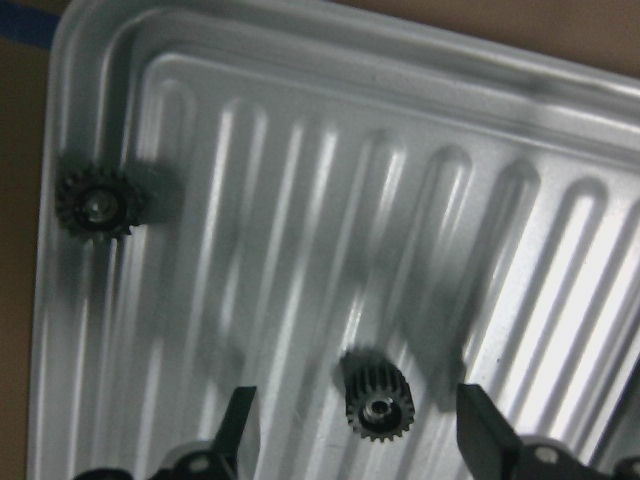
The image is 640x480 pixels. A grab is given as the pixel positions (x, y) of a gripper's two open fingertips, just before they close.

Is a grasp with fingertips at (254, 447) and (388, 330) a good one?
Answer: No

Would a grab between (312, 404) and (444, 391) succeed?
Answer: Yes

